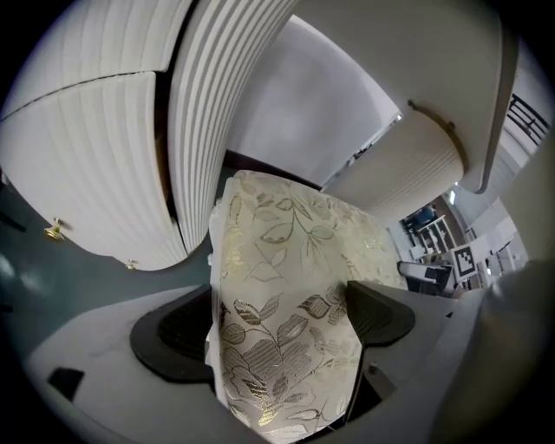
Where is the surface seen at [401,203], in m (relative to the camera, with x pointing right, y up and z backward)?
(0.351, 0.051, -0.307)

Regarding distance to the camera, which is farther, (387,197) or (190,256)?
(190,256)

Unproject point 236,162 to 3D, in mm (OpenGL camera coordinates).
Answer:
(-245, 316, -659)

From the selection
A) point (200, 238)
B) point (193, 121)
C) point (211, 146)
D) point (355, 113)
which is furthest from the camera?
point (355, 113)

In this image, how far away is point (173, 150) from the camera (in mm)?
101

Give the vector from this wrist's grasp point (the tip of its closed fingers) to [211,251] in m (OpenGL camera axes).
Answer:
(-0.264, -0.057, -0.329)

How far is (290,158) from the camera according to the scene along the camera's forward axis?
687mm

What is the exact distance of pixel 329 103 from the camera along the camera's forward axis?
1.473 feet

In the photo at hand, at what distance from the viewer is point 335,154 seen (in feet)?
2.265

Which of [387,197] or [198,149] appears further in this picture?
[387,197]

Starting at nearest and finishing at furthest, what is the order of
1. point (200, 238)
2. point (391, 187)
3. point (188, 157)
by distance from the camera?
point (188, 157), point (391, 187), point (200, 238)

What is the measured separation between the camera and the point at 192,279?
36.1 centimetres

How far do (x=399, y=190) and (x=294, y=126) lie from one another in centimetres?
51.1

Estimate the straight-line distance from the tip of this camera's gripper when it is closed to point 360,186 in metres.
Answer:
0.392

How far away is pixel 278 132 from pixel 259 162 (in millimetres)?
194

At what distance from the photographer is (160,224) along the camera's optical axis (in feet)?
0.494

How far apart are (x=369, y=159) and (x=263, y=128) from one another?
46.8 cm

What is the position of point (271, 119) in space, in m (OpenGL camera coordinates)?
(-0.043, 0.451, -0.499)

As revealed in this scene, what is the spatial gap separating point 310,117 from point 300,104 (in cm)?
7.6

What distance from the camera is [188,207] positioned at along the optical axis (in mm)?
202

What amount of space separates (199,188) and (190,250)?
24.8 centimetres

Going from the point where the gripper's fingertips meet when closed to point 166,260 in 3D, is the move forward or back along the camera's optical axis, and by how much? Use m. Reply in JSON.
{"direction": "forward", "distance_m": 0.161}

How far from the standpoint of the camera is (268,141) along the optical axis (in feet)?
1.938

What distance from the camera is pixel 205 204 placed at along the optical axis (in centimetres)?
26.1

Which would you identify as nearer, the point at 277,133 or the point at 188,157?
the point at 188,157

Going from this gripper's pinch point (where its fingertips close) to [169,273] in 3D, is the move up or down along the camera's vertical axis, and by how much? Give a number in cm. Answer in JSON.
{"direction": "down", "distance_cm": 11.6}
